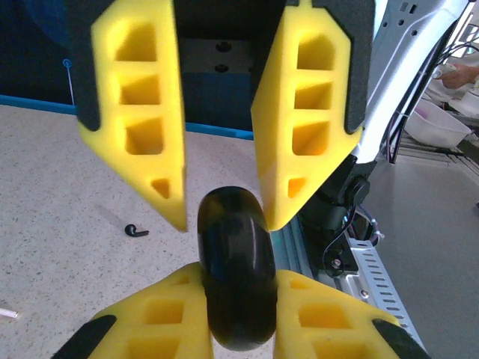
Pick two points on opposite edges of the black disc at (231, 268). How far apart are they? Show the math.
Physical size ≈ 1.8 cm
Edges: (202, 273), (274, 263)
Apparent size = √((274 - 202)² + (273 - 263)²) = 73 px
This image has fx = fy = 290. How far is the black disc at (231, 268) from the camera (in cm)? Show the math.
Distance = focal length · physical size / apparent size = 290 · 1.8 / 73 = 7.2 cm
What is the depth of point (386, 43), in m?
0.32
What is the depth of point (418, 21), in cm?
29.3
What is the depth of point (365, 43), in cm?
8.0
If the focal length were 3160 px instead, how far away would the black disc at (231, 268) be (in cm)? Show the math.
Distance = focal length · physical size / apparent size = 3160 · 1.8 / 73 = 77.9 cm
